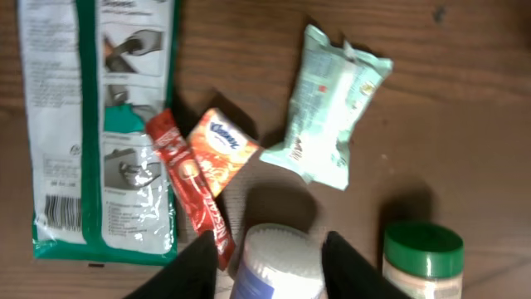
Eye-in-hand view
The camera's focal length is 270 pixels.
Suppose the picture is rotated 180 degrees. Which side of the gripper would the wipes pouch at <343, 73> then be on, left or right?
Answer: Left
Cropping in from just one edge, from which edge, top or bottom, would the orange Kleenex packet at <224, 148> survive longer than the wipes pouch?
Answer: Top
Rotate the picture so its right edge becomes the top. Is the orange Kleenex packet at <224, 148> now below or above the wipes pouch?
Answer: Below
